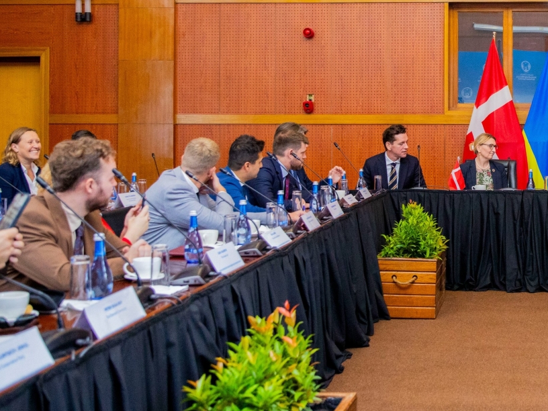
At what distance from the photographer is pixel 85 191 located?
2337 millimetres

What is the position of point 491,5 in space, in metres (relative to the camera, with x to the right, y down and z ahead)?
(2.17, -1.99, 7.62)

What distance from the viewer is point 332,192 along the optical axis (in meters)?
5.03

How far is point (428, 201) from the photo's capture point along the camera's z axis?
5.99m

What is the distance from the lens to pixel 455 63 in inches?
305

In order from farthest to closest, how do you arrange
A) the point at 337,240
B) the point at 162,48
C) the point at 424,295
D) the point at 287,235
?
the point at 162,48 > the point at 424,295 > the point at 337,240 > the point at 287,235

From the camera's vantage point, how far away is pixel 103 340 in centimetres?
147

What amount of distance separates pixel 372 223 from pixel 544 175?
304cm

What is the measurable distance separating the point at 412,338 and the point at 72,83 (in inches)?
189

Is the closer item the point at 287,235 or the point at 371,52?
the point at 287,235

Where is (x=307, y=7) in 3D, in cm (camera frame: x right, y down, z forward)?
(33, -199, 762)

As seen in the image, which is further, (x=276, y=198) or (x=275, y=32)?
(x=275, y=32)

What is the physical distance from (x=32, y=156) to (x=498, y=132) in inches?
179

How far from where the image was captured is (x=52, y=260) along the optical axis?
2.14 meters

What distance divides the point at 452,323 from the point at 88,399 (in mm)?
3631

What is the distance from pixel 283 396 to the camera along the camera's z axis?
5.76 feet

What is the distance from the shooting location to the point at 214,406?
5.67ft

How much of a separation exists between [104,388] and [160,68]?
251 inches

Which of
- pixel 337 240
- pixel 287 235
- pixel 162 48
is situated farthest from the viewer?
pixel 162 48

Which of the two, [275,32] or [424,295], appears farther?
[275,32]

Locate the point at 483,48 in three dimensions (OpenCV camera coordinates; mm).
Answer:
(2115, -1581, 7707)

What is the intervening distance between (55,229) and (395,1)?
6005mm

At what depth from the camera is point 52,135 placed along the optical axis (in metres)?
7.65
